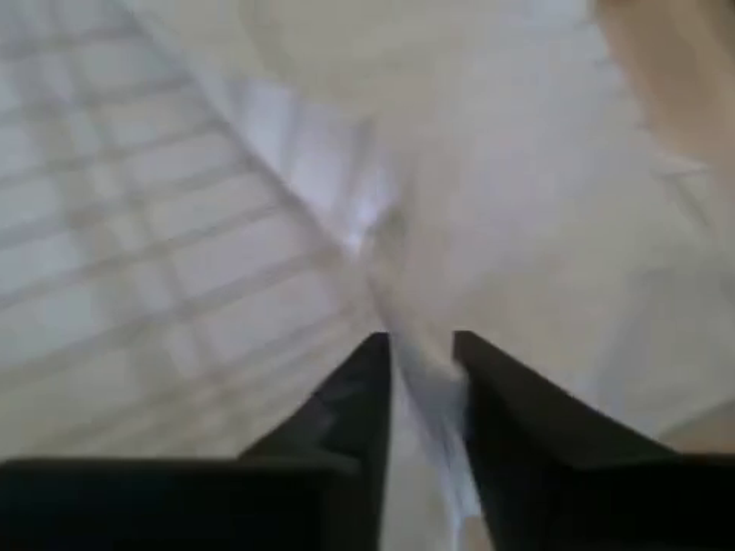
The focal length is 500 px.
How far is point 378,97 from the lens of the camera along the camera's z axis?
0.196 metres

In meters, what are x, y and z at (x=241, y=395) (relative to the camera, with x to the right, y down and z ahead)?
(-0.038, 0.037, 0.152)

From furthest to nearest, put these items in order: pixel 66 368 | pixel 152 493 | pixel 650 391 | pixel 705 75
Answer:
pixel 705 75
pixel 650 391
pixel 66 368
pixel 152 493

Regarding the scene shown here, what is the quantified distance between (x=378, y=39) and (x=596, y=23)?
0.399 feet

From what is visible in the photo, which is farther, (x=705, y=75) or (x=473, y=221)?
(x=705, y=75)

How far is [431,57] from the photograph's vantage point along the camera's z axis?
0.687 feet

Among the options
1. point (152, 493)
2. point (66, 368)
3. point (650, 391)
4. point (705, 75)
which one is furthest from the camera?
point (705, 75)

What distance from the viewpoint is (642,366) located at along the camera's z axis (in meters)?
0.186

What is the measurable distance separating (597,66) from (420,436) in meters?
0.194

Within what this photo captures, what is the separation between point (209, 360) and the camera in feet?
0.503

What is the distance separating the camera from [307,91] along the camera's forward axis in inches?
7.41

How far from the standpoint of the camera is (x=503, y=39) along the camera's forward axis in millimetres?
224

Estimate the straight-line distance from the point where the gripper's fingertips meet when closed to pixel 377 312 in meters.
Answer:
0.059

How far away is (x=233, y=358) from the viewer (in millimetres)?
155

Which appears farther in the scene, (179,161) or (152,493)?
(179,161)

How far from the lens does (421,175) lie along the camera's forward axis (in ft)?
0.619

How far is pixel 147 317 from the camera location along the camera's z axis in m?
0.153

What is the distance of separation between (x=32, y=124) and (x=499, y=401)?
17.3 cm

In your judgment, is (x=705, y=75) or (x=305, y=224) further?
(x=705, y=75)

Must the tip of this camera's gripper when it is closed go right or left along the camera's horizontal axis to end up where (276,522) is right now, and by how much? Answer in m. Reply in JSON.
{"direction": "left", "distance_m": 0.019}

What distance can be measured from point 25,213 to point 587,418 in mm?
167

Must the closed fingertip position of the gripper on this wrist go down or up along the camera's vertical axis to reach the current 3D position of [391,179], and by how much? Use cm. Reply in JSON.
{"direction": "up", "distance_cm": 5.4}

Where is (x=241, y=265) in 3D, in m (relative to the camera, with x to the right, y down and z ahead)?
(-0.041, -0.003, 0.164)

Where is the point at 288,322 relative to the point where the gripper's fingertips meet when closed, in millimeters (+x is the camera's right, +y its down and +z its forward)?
(-38, -4, 51)

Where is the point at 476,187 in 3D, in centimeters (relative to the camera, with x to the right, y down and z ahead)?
(4.3, -3.4, 19.4)

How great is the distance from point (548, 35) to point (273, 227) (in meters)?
0.166

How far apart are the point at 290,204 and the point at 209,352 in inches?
2.23
